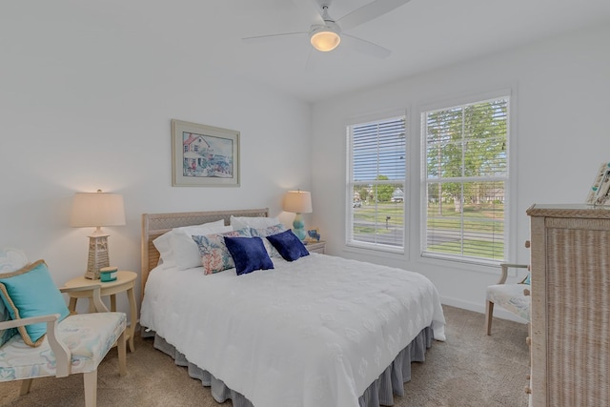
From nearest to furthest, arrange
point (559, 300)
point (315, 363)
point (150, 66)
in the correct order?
point (559, 300) < point (315, 363) < point (150, 66)

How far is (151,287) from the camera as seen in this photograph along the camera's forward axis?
2631 millimetres

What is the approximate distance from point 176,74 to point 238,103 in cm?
83

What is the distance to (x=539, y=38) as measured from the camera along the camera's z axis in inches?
113

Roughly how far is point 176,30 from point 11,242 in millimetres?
2240

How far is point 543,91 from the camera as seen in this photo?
2910 mm

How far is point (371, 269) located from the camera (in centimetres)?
271

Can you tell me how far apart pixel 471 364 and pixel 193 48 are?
3886mm

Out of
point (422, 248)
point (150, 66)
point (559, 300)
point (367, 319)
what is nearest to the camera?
point (559, 300)

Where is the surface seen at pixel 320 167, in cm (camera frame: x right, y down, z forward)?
(26, -60, 482)

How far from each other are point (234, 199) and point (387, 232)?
2172 millimetres

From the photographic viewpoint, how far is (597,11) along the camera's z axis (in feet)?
8.05

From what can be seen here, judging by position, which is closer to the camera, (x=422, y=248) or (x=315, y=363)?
(x=315, y=363)

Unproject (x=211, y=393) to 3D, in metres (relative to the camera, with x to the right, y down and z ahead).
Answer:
(-0.65, 1.31, 2.01)

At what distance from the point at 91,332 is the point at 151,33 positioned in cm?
261

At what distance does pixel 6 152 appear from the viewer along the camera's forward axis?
221cm

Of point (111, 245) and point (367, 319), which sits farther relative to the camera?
point (111, 245)

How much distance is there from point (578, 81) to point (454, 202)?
1590 millimetres

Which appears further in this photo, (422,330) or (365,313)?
(422,330)

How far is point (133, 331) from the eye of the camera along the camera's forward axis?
2.54 metres

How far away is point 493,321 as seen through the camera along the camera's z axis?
3105 millimetres

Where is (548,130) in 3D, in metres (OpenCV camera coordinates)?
(2.43, -0.73, 2.90)

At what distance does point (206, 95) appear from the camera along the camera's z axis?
3.49 m
